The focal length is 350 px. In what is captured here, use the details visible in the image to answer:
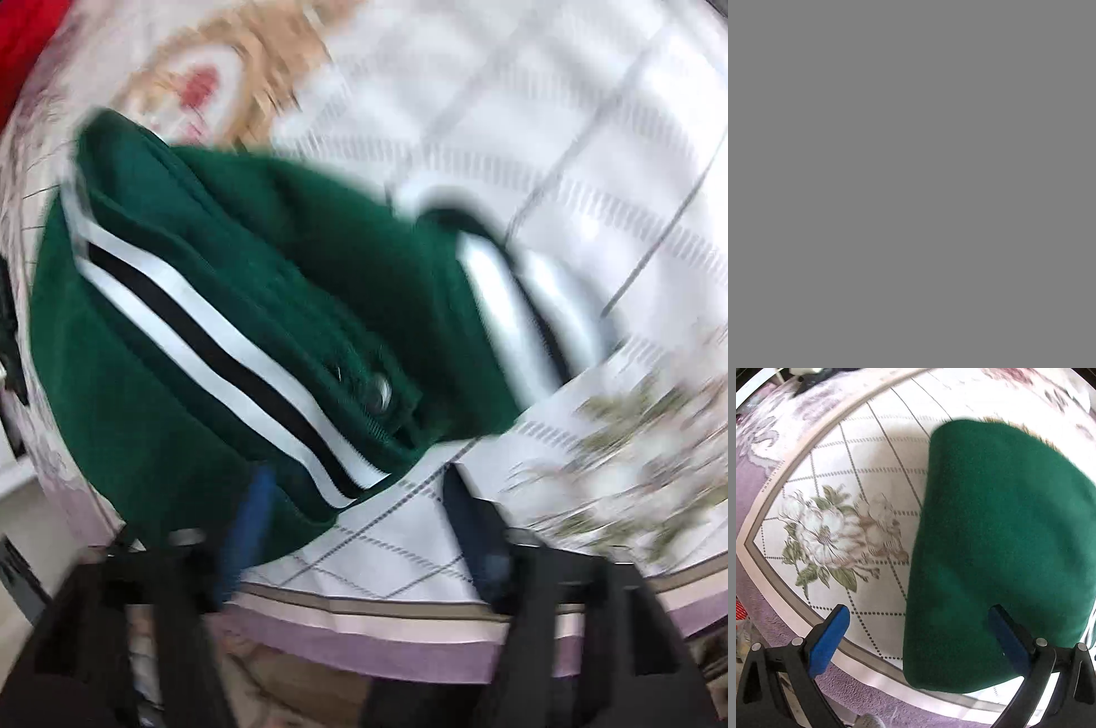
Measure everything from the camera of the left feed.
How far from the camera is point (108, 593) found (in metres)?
0.046

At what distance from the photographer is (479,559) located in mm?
67

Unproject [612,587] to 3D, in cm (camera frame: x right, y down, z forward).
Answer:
(5.3, 4.6, 4.8)

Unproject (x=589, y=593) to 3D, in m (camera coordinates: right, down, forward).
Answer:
(0.051, 0.049, 0.052)

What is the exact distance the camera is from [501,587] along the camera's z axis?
5.8cm

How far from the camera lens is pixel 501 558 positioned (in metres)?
0.062

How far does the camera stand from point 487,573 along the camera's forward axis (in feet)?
0.201

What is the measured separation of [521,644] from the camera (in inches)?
1.57

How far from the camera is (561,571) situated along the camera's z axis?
5.4 centimetres

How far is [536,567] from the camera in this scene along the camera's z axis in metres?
0.056

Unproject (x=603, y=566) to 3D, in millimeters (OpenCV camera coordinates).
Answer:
(55, 45, 55)

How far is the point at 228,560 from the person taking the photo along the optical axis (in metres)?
0.063
